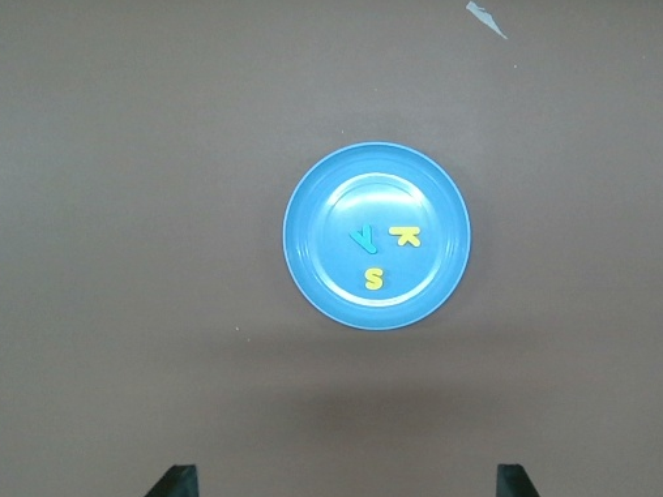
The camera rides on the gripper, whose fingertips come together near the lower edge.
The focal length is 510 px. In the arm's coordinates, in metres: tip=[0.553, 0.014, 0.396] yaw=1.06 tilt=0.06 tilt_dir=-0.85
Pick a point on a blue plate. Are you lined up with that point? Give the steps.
Blue plate: at (375, 217)
Spot straight below the gripper: (379, 290)
Gap right in the image ≈ -0.003 m
Gap up in the image ≈ 0.079 m
Image right, in the arm's axes = (cos(yaw), sin(yaw)) = (cos(1.06), sin(1.06)) = (0.489, 0.872)
Image up, in the arm's axes = (-sin(yaw), cos(yaw)) = (-0.872, 0.489)
Move = gap right * image right + gap up * image up = -0.003 * (0.489, 0.872) + 0.079 * (-0.872, 0.489) = (-0.070, 0.036) m
New position = tip + move = (0.553, 0.014) + (-0.070, 0.036) = (0.483, 0.050) m
Distance to move = sqrt((-0.070)^2 + 0.036^2) = 0.079 m
Lined up (within 0.02 m)? 0.079 >= 0.02, so no
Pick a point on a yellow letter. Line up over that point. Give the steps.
Yellow letter: at (375, 273)
Spot straight below the gripper: (379, 290)
Gap right in the image ≈ -0.004 m
Gap up in the image ≈ 0.019 m
Image right, in the arm's axes = (cos(yaw), sin(yaw)) = (cos(1.06), sin(1.06)) = (0.489, 0.872)
Image up, in the arm's axes = (-sin(yaw), cos(yaw)) = (-0.872, 0.489)
Move = gap right * image right + gap up * image up = -0.004 * (0.489, 0.872) + 0.019 * (-0.872, 0.489) = (-0.019, 0.006) m
New position = tip + move = (0.553, 0.014) + (-0.019, 0.006) = (0.534, 0.020) m
Distance to move = sqrt((-0.019)^2 + 0.006^2) = 0.01992 m
Lined up before moving (within 0.02 m)? 0.01992 < 0.02, so yes
